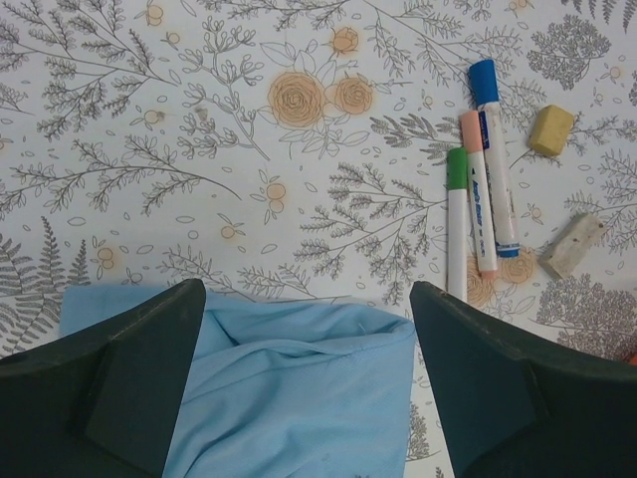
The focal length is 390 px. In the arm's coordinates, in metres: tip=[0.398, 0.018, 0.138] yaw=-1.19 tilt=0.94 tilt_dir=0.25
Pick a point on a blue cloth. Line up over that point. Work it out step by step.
Blue cloth: pixel (297, 392)
Spot straight below the gripper: (277, 278)
Error right in the picture ≈ 0.010 m
Error up in the picture ≈ -0.066 m
Picture right, in the arm's axes = (cos(yaw), sin(yaw)) = (cos(-1.19), sin(-1.19)) = (0.372, -0.928)
Picture up, in the arm's axes = (-sin(yaw), cos(yaw)) = (0.928, 0.372)
Move = error right · picture right + error up · picture up = 0.010 · (0.372, -0.928) + (-0.066) · (0.928, 0.372) = (-0.058, -0.034) m
Goal = tip + move = (0.398, 0.018) + (-0.058, -0.034) = (0.340, -0.016) m
Distance to move = √((-0.058)² + (-0.034)²) = 0.067 m
Lined up to begin with (within 0.02 m)? 0.067 ≥ 0.02, so no
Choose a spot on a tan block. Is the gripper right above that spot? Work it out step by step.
Tan block: pixel (553, 123)
Spot straight below the gripper: (277, 278)
Error right in the picture ≈ 0.202 m
Error up in the picture ≈ 0.115 m
Picture right, in the arm's axes = (cos(yaw), sin(yaw)) = (cos(-1.19), sin(-1.19)) = (0.372, -0.928)
Picture up, in the arm's axes = (-sin(yaw), cos(yaw)) = (0.928, 0.372)
Move = error right · picture right + error up · picture up = 0.202 · (0.372, -0.928) + 0.115 · (0.928, 0.372) = (0.182, -0.145) m
Goal = tip + move = (0.398, 0.018) + (0.182, -0.145) = (0.580, -0.127) m
Distance to move = √(0.182² + (-0.145)²) = 0.233 m
Lined up (within 0.02 m)? 0.233 ≥ 0.02, so no
